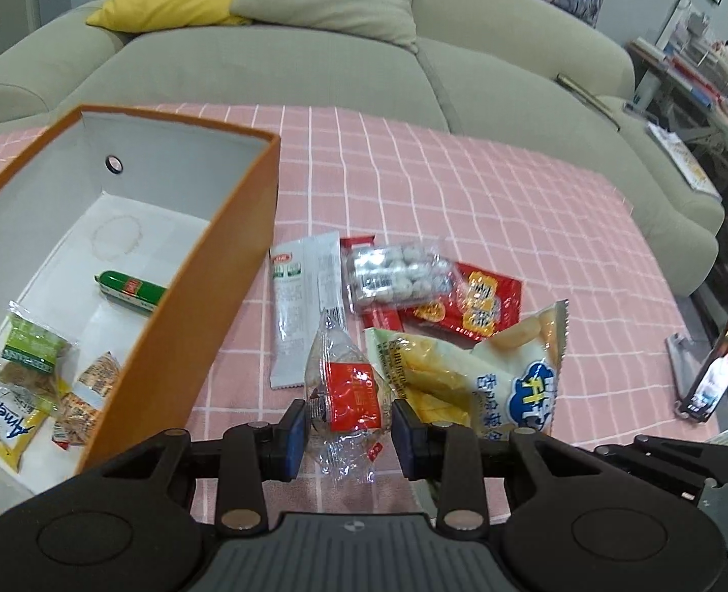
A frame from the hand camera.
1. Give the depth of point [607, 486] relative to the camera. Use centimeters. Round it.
6cm
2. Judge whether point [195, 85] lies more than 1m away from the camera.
No
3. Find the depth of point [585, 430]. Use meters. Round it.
0.30m
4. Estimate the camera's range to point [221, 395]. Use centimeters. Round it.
25cm
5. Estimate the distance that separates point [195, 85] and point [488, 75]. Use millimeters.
678mm
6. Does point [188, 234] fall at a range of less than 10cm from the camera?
No
